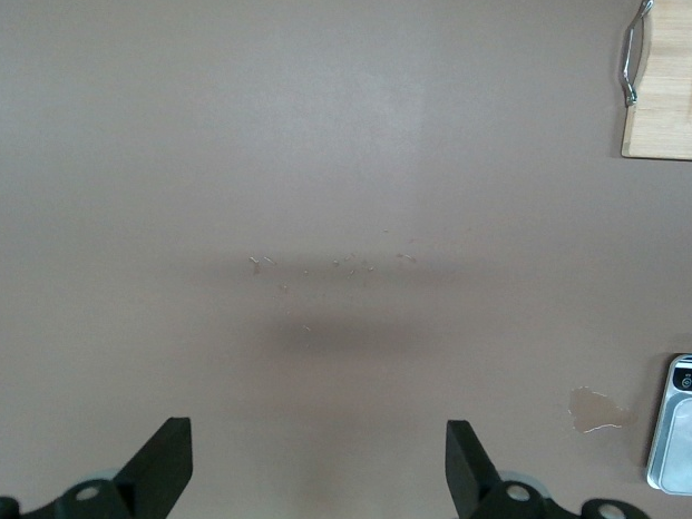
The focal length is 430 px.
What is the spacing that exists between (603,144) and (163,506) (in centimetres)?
59.1

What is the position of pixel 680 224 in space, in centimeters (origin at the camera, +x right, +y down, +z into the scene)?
(42.9, -4.5, 54.9)

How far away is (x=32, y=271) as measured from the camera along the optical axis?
0.570 metres

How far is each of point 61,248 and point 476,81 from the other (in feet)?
1.863

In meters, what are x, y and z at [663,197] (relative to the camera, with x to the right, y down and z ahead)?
(0.403, -0.079, 0.542)

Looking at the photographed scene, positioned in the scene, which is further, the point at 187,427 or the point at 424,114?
the point at 424,114

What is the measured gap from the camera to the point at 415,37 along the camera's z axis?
510 mm

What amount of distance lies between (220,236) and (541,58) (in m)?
0.449

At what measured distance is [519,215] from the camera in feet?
1.801

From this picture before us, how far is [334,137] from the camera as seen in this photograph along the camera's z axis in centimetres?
53.3

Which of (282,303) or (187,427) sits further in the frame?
(282,303)

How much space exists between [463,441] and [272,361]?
484 mm

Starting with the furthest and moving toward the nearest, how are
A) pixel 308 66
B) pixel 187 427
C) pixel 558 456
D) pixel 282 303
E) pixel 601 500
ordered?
pixel 558 456 > pixel 282 303 > pixel 308 66 > pixel 187 427 > pixel 601 500

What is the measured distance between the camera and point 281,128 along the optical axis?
20.94 inches

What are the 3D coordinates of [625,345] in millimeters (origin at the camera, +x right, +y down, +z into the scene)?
(381, 118, 580)

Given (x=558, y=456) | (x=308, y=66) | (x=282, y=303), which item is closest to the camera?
(x=308, y=66)

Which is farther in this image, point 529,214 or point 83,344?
point 83,344

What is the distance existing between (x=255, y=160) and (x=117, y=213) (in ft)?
0.632

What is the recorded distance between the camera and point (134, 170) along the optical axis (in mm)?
544

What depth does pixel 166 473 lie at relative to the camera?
130 mm

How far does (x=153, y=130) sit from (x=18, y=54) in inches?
6.98

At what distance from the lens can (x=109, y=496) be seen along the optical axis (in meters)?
0.103

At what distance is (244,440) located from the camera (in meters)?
0.613
